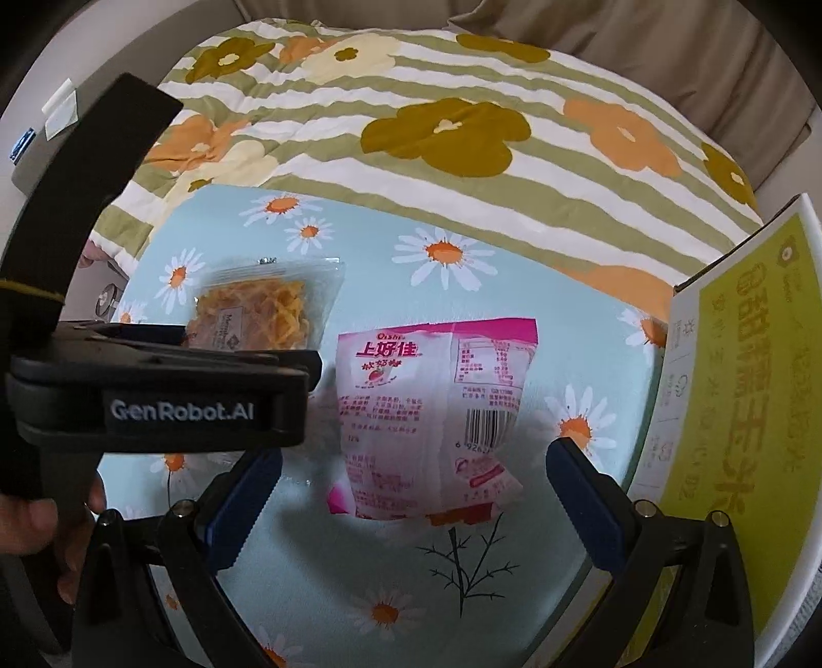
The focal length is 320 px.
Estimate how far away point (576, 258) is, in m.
0.36
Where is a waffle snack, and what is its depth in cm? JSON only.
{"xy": [267, 313], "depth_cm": 14.7}
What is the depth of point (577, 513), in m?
0.08
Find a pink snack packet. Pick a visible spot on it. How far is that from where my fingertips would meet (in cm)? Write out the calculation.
Where the fingertips would meet: at (414, 438), depth: about 12.9 cm
Pink snack packet: at (431, 411), depth: about 11.4 cm
Ahead = object depth - fingertip depth = 11.4 - 12.9 = -1.5 cm
Right of the fingertips: about 0.6 cm
Down from the fingertips: about -1.5 cm
Distance = sqrt(ahead^2 + right^2 + down^2) = sqrt((-1.5)^2 + 0.6^2 + (-1.5)^2) = 2.2 cm
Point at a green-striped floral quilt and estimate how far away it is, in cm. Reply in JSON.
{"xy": [436, 123], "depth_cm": 45.3}
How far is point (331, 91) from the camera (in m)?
0.52
